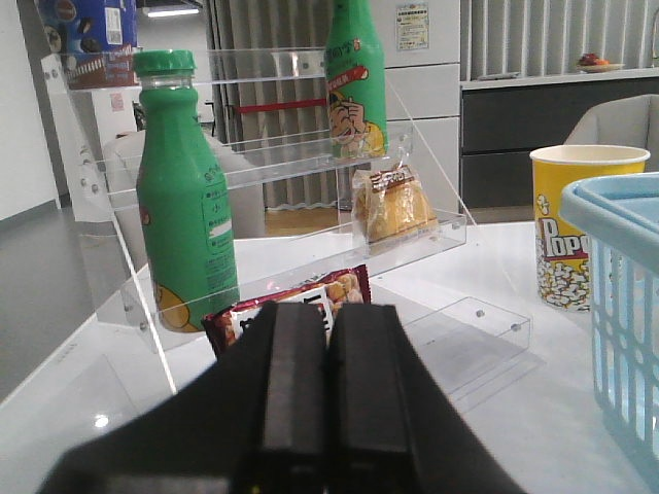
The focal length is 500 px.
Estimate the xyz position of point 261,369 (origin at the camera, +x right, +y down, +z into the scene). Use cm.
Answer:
(-1.2, 2.5, 8.7)

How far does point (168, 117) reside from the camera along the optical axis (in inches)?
13.96

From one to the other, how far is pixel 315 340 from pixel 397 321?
0.018 metres

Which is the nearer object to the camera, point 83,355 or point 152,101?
point 152,101

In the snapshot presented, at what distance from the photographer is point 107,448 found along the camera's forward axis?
0.206 feet

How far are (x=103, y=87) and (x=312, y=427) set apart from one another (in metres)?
0.451

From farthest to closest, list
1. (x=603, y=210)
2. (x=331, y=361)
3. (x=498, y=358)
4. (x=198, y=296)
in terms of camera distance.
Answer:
(x=498, y=358) > (x=198, y=296) > (x=603, y=210) > (x=331, y=361)

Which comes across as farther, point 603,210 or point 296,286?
point 296,286

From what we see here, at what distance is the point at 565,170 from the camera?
537mm

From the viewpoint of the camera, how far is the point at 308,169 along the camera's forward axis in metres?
0.505

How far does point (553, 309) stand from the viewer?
599 mm

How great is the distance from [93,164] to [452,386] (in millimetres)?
370

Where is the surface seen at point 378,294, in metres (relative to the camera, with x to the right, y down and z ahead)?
(0.064, 0.095, 0.677)

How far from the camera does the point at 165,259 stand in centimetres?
37.3

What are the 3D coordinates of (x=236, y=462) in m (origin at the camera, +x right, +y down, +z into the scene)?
(-0.012, 0.030, 0.063)

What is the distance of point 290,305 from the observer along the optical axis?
0.373 feet

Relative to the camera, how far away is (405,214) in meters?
0.514

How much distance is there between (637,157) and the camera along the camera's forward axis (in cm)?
55.1

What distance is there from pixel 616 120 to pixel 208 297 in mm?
1615

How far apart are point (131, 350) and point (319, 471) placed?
561 millimetres

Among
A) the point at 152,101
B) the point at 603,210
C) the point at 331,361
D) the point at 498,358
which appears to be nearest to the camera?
the point at 331,361

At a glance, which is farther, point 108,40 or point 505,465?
point 108,40

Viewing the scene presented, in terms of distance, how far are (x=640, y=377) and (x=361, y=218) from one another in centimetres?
27.4
